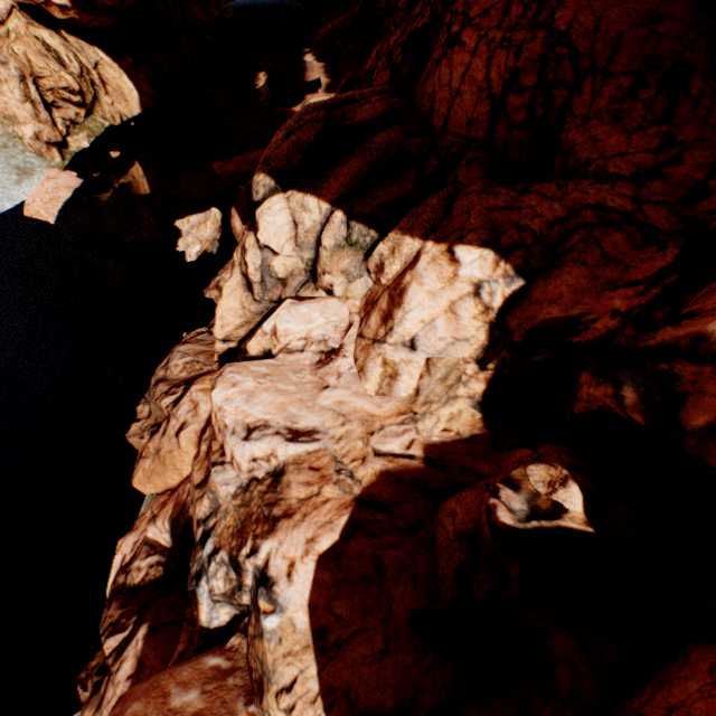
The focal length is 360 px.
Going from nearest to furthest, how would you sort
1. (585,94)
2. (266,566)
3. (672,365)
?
1. (672,365)
2. (266,566)
3. (585,94)

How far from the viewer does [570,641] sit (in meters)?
2.97

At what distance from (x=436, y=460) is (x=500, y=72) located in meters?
6.67

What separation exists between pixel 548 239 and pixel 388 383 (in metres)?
3.37

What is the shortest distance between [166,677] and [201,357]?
757cm

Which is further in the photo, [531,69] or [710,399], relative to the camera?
[531,69]

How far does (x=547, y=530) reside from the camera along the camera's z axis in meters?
3.49

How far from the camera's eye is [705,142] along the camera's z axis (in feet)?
16.1

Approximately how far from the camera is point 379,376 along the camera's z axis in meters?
5.96

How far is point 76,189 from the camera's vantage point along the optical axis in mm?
16812

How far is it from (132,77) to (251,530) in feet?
90.8

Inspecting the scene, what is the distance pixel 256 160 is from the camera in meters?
17.4

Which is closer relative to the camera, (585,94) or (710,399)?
(710,399)

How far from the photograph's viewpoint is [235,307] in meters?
8.70

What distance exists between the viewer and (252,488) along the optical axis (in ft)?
16.2

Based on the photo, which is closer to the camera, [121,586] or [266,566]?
[266,566]

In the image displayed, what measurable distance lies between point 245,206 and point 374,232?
7.39 meters

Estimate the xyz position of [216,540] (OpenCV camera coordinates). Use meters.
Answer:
(-1.86, 2.41, 4.71)

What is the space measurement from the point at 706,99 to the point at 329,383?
6.84m

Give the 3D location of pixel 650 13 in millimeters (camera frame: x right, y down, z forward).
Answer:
(4485, -5274, 5488)

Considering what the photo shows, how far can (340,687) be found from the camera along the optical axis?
3.37m

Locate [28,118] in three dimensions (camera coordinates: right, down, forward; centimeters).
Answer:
(-1580, -1151, 1717)

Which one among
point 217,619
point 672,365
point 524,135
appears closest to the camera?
point 672,365
